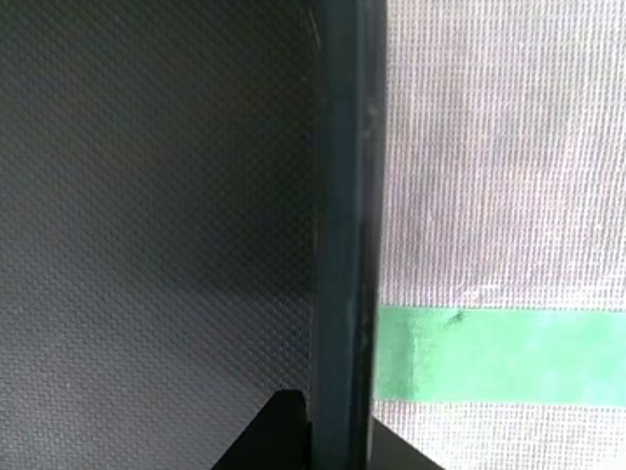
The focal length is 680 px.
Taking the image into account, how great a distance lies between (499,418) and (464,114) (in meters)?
0.058

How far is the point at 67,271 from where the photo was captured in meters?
0.131

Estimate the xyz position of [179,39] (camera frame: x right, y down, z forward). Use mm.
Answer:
(-24, -35, 122)

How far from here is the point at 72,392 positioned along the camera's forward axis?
0.135 metres

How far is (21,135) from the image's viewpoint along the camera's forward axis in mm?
126

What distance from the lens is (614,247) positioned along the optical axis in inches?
5.00

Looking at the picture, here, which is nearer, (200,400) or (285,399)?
(285,399)

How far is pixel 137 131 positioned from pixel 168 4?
2.3cm

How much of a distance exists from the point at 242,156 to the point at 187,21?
0.083 ft

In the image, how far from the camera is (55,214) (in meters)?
0.129

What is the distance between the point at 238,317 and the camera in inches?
5.12

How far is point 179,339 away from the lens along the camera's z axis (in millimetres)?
132

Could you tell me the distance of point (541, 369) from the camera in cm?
13.1

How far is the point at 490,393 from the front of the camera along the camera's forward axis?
0.434 ft

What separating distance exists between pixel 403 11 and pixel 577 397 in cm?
7.9

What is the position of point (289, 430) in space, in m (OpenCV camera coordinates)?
(-0.003, 0.026, 0.086)

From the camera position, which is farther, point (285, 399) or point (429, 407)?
point (429, 407)

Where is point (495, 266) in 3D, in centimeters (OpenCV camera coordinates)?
(3.3, 0.6, 12.8)

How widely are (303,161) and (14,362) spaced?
73 mm

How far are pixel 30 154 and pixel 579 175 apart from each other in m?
0.101

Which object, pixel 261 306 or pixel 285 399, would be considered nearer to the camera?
pixel 285 399
